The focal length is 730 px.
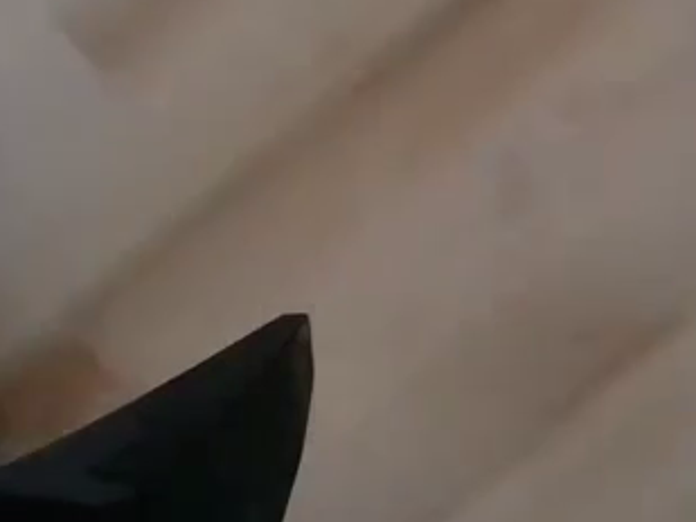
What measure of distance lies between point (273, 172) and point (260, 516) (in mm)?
179

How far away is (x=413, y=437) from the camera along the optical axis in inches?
9.60

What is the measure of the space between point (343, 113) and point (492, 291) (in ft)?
0.260

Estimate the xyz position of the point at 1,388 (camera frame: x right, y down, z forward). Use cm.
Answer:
(-11.8, 4.4, 27.5)

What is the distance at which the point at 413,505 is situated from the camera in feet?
0.798

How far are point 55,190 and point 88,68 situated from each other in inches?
1.76

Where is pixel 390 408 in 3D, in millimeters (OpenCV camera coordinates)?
(15, 49, 246)

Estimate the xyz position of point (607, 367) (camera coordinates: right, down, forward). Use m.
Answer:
(0.085, 0.035, 0.230)

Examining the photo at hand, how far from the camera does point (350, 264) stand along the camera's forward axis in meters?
0.250

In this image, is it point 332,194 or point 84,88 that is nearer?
point 332,194

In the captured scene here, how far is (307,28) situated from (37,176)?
0.357 feet

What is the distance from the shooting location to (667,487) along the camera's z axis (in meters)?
0.225

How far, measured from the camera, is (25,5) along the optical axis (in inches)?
10.97

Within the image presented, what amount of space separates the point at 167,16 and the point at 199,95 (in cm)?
3.1

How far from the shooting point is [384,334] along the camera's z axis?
247mm

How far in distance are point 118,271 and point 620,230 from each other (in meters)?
0.172

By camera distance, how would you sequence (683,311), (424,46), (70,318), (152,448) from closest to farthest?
(152,448) < (683,311) < (424,46) < (70,318)

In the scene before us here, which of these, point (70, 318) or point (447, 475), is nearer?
point (447, 475)

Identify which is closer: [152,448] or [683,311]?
[152,448]

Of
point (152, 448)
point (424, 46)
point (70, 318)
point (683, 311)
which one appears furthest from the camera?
point (70, 318)

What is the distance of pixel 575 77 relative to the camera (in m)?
0.235

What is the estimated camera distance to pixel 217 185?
26.1 centimetres

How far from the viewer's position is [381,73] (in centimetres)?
24.9
